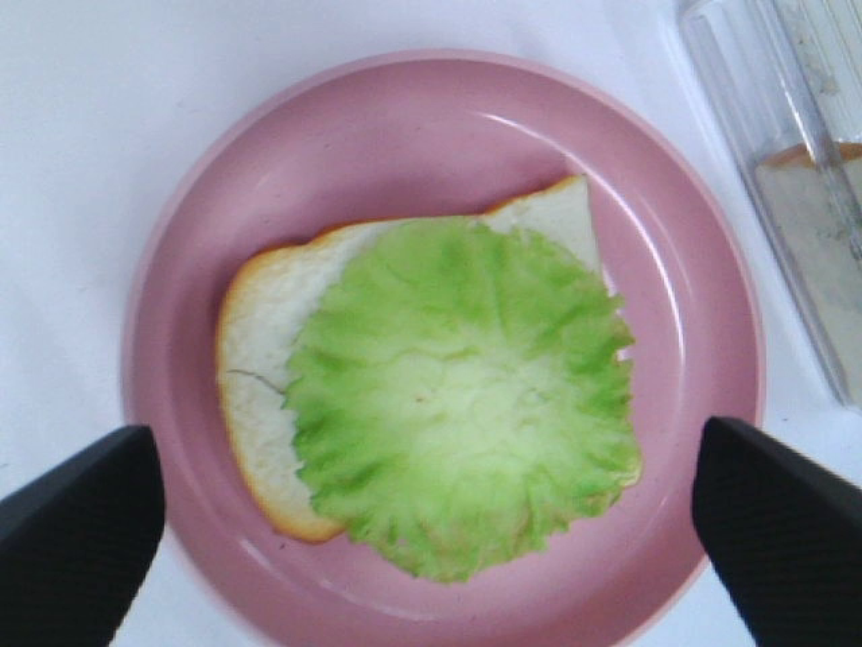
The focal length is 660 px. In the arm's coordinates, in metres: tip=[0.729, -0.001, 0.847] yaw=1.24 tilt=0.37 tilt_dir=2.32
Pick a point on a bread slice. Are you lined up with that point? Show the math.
Bread slice: at (274, 293)
Where the gripper would land: (371, 385)
Offset right in the image ≈ -0.030 m
Offset up in the image ≈ 0.028 m
Image right, in the arm's axes = (cos(yaw), sin(yaw)) = (cos(1.24), sin(1.24)) = (0.325, 0.946)
Image up, in the arm's axes = (-sin(yaw), cos(yaw)) = (-0.946, 0.325)
Move = offset right · image right + offset up · image up = -0.030 · (0.325, 0.946) + 0.028 · (-0.946, 0.325) = (-0.036, -0.019) m
Goal = tip + move = (0.729, -0.001) + (-0.036, -0.019) = (0.693, -0.020) m
Length of the move = √((-0.036)² + (-0.019)²) = 0.041 m
Lined up (within 0.02 m)? 0.041 ≥ 0.02, so no
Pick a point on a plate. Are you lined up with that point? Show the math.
Plate: at (411, 134)
Where the gripper would land: (371, 385)
Offset right in the image ≈ 0.014 m
Offset up in the image ≈ 0.082 m
Image right, in the arm's axes = (cos(yaw), sin(yaw)) = (cos(1.24), sin(1.24)) = (0.325, 0.946)
Image up, in the arm's axes = (-sin(yaw), cos(yaw)) = (-0.946, 0.325)
Move = offset right · image right + offset up · image up = 0.014 · (0.325, 0.946) + 0.082 · (-0.946, 0.325) = (-0.073, 0.040) m
Goal = tip + move = (0.729, -0.001) + (-0.073, 0.040) = (0.656, 0.039) m
Length of the move = √((-0.073)² + 0.040²) = 0.083 m
Lined up (within 0.02 m)? 0.083 ≥ 0.02, so no
